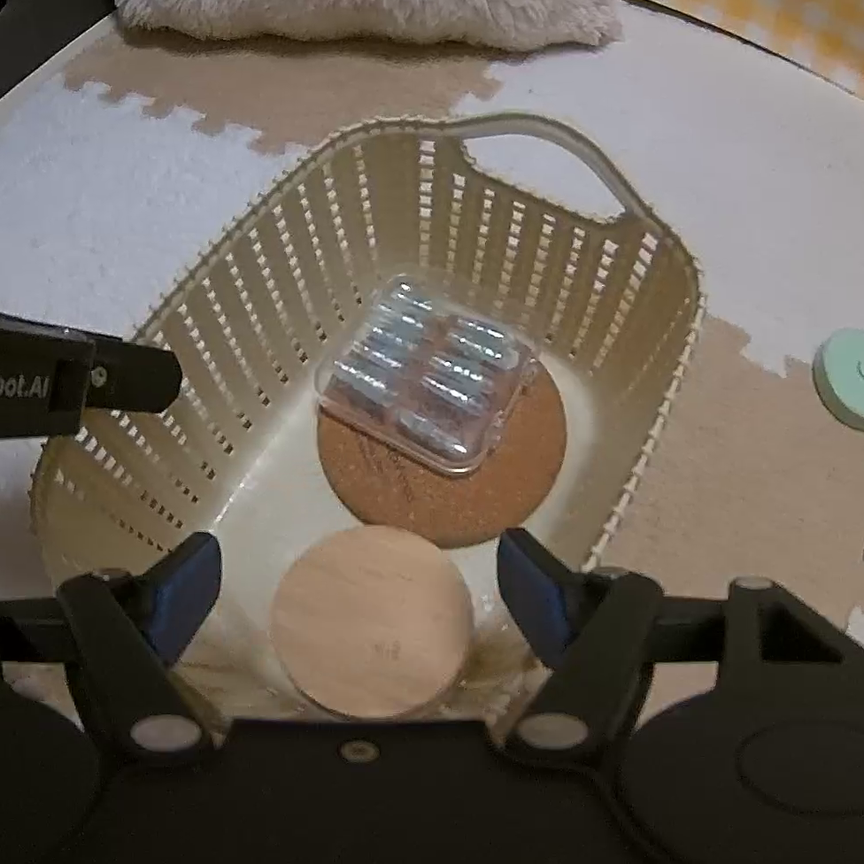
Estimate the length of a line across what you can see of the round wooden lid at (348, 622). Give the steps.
Actual size ≈ 4.1 cm
Edge pixels: (268, 622), (474, 622)
Apparent size = 474 − 268 = 206 px
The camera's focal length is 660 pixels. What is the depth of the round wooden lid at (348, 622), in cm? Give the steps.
Distance from the camera = focal length × actual size / apparent size = 660 × 4.1 / 206 = 13.1 cm
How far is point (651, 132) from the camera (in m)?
0.346
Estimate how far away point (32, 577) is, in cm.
24.7
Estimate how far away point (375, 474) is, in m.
0.246
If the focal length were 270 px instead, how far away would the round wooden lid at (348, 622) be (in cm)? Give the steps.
Distance from the camera = focal length × actual size / apparent size = 270 × 4.1 / 206 = 5.4 cm
